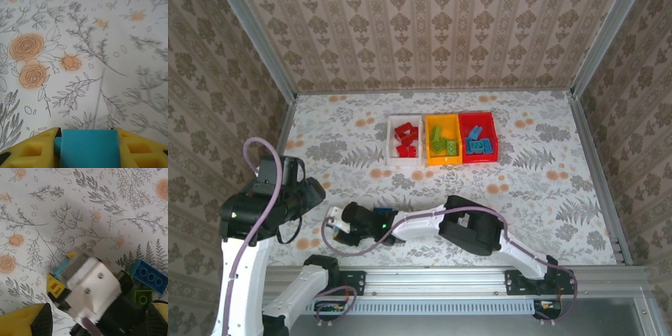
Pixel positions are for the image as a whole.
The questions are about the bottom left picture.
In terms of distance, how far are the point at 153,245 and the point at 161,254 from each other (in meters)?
0.02

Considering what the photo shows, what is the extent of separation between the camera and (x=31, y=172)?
347mm

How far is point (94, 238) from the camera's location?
36.8 centimetres

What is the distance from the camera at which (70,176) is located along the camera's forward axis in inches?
14.10

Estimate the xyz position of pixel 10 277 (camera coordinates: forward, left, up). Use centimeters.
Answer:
(34.6, 11.2, -3.8)

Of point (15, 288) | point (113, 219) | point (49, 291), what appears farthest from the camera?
point (113, 219)

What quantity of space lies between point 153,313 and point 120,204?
12.18 inches

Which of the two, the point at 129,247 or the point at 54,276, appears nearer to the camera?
the point at 54,276

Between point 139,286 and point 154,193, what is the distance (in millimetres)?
167

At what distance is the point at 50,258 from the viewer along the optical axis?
1.167 feet

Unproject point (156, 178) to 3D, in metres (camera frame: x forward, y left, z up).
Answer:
(0.386, -0.132, 0.134)

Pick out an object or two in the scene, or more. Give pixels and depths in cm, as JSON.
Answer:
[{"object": "loose blue brick", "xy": [151, 277], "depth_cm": 36.7}, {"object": "green brick", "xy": [141, 296], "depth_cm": 35.9}]

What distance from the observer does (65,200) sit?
358 mm

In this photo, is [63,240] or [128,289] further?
[63,240]

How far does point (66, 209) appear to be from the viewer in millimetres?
358

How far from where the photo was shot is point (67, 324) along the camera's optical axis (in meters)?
0.36

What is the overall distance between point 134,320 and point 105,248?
0.15 metres

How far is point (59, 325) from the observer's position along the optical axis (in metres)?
0.36
